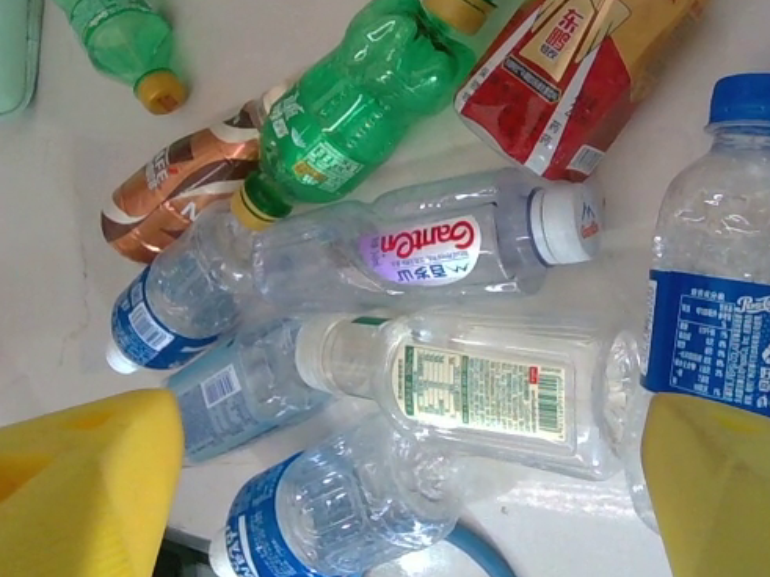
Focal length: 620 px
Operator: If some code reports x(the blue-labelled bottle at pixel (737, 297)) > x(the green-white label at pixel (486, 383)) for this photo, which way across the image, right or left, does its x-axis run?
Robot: right
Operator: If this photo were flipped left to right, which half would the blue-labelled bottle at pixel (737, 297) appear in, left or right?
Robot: left
